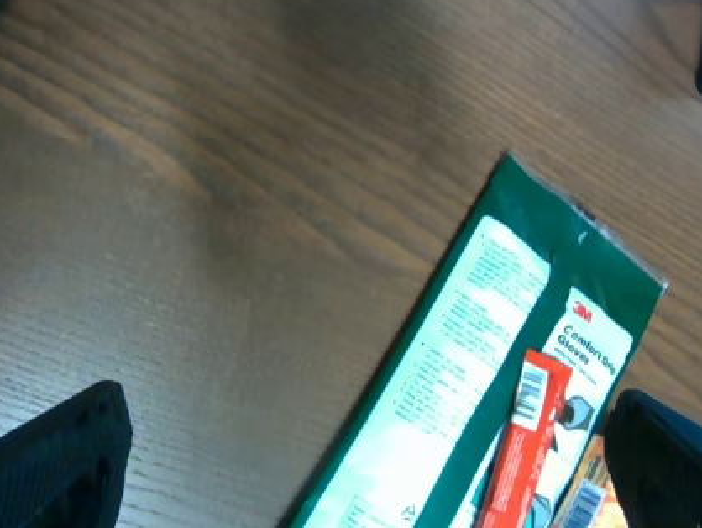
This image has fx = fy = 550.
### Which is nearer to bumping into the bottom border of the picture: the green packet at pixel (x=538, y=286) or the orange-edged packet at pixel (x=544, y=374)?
the orange-edged packet

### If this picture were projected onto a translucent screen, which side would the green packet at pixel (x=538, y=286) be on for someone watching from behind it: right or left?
left

